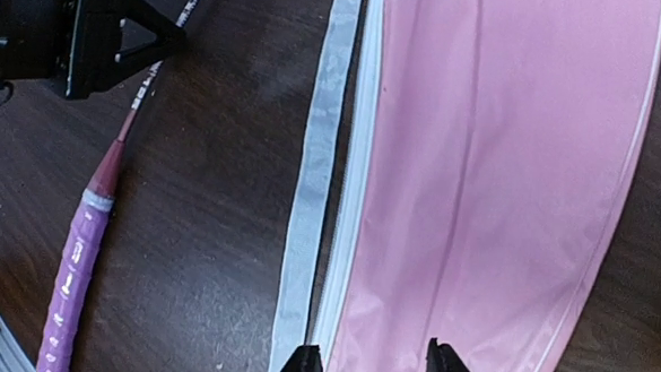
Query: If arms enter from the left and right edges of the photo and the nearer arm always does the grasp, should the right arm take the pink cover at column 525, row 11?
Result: yes
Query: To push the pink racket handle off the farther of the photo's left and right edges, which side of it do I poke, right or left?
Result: left
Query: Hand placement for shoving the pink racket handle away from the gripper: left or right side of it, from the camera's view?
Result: right
